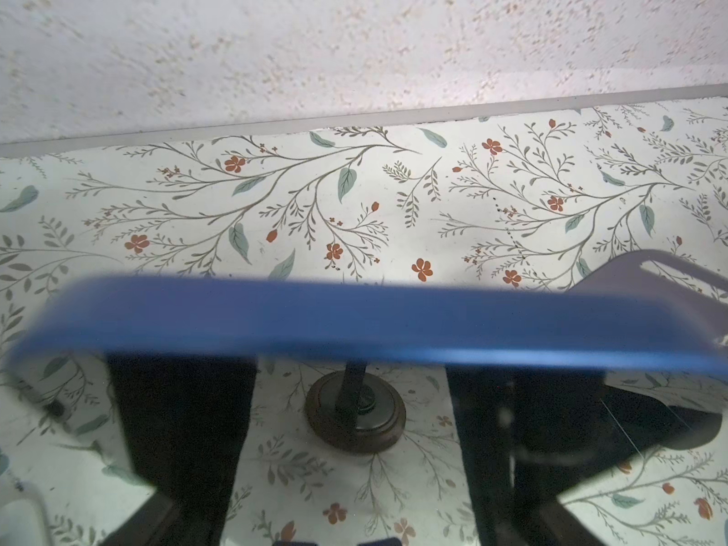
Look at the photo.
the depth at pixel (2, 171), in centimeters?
around 22.1 cm
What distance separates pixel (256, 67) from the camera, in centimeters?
around 23.4 cm
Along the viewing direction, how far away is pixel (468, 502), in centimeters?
around 18.1 cm
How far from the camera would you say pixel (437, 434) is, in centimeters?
around 19.1 cm
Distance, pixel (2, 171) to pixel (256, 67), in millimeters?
around 203 mm
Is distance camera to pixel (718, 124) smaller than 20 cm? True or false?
false
